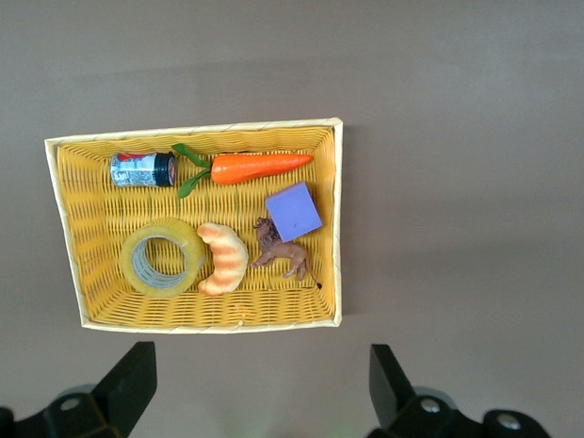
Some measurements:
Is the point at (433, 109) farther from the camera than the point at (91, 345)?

No

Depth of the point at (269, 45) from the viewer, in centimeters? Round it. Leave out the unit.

51

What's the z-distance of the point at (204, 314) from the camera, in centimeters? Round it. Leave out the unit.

55

